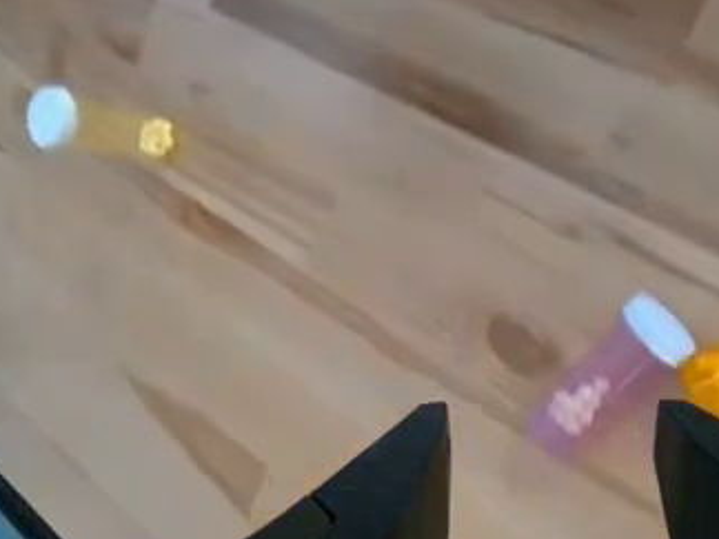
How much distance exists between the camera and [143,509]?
0.405m

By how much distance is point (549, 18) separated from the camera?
264 millimetres

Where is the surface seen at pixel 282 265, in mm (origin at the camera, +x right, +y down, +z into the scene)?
(-33, -2, 345)

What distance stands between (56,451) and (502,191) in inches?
12.63

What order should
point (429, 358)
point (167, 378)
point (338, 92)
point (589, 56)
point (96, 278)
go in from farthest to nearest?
1. point (96, 278)
2. point (167, 378)
3. point (338, 92)
4. point (429, 358)
5. point (589, 56)

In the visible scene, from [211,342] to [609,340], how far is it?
0.669 ft

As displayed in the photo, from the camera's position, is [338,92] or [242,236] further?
[242,236]

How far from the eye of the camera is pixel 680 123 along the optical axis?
9.21 inches

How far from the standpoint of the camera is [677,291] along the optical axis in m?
0.233

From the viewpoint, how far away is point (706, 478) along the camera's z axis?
7.8 centimetres

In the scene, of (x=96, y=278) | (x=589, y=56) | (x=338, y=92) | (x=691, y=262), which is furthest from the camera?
(x=96, y=278)

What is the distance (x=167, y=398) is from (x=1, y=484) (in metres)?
0.170

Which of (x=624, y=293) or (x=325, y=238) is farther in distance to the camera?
(x=325, y=238)

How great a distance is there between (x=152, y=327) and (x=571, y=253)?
0.235 meters

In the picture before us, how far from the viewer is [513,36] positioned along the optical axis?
10.77 inches

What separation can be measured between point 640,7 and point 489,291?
117 mm

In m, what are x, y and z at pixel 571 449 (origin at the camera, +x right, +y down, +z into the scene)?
(0.079, 0.067, 0.256)

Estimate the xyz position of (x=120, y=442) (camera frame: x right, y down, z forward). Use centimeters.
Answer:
(-12.7, 9.5, 41.7)

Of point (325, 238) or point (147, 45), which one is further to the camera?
point (147, 45)

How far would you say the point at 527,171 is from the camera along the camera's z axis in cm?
26.9

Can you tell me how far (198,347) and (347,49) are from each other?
16.3cm

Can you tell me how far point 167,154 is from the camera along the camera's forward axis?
1.287 ft

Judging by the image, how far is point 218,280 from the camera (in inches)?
14.57
